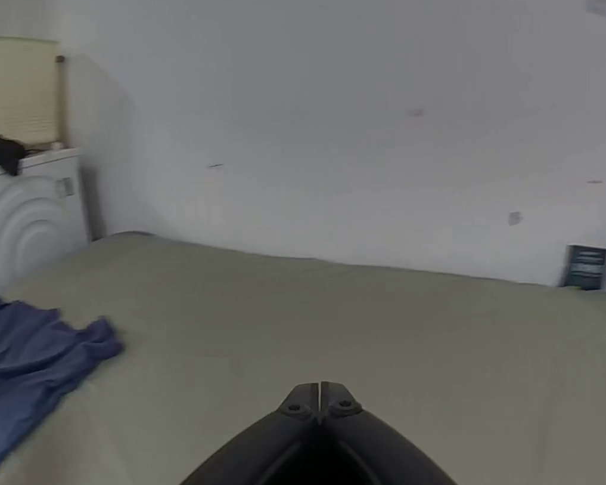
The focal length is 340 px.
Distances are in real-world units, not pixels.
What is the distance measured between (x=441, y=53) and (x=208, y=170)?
2.759 ft

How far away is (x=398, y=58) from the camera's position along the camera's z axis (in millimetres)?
861

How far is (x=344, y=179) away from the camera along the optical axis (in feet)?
3.328

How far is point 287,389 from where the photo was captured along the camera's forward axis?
0.508 m

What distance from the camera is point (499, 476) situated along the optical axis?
0.322 m

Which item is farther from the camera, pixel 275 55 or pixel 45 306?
pixel 275 55

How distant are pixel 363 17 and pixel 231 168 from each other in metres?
0.643

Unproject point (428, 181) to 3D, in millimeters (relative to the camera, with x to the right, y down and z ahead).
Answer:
(369, -181, 946)

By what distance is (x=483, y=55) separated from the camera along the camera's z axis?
78.6 cm

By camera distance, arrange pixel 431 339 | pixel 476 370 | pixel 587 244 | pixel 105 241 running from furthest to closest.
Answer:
pixel 105 241 > pixel 587 244 > pixel 431 339 > pixel 476 370

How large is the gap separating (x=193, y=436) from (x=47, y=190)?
1.093 metres

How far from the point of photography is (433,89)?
86.2 centimetres

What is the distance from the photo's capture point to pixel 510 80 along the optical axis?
2.580ft

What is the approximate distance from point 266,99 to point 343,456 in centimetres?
106.6

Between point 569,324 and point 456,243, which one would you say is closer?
point 569,324

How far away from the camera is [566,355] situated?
1.746 feet

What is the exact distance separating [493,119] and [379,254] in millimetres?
545

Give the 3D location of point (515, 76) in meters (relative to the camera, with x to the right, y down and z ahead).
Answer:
(0.608, -0.484, 0.777)

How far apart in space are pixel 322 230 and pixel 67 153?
1.028 metres

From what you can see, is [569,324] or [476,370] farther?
[569,324]

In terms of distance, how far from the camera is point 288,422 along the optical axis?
8.6 cm

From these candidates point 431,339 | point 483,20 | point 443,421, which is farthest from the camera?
point 483,20

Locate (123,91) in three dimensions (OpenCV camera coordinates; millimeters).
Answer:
(-713, -592, 1138)
